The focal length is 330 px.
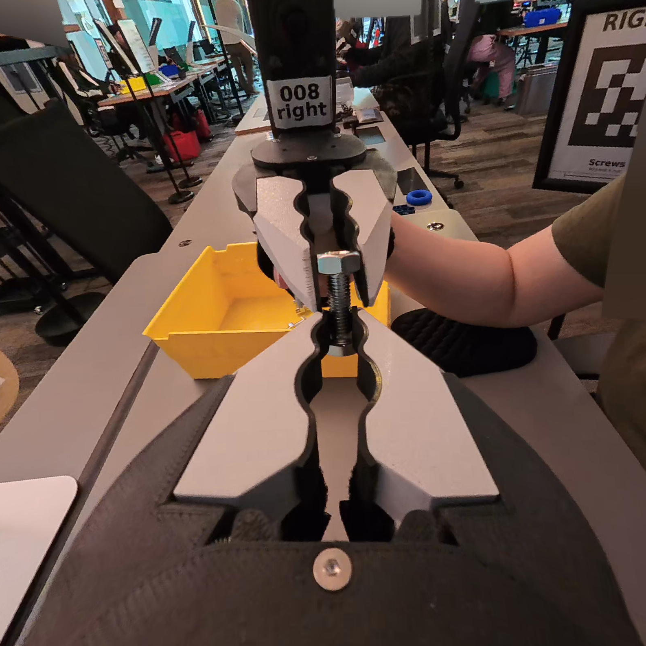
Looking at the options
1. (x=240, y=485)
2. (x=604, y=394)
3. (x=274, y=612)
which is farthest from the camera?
(x=604, y=394)

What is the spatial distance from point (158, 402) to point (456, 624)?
489 millimetres

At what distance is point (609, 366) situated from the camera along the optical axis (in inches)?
12.88

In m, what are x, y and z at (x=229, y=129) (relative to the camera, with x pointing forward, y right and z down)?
(5.258, -1.394, -2.905)

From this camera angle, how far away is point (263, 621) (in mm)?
43

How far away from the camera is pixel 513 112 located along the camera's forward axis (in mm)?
3684

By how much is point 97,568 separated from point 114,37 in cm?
387.8

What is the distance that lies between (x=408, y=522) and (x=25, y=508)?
49.5 centimetres

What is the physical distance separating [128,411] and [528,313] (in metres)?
0.537

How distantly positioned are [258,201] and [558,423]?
37.2 cm

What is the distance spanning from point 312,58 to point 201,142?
5618 mm

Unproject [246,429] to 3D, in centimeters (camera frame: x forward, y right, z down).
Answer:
(7.8, -1.8, 2.6)

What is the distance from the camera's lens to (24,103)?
3659mm

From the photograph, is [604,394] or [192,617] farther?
[604,394]

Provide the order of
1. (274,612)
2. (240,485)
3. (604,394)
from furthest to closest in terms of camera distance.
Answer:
(604,394)
(240,485)
(274,612)

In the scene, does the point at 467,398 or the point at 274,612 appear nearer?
the point at 274,612

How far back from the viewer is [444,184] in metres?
2.562

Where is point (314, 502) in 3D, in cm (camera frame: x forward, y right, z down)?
(31.9, -0.7, 18.1)

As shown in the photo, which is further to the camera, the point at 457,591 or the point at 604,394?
the point at 604,394

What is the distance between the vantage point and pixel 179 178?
12.733 feet

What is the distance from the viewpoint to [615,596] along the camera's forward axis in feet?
0.148

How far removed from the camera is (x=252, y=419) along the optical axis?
0.081m

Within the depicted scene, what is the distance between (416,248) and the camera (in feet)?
1.122
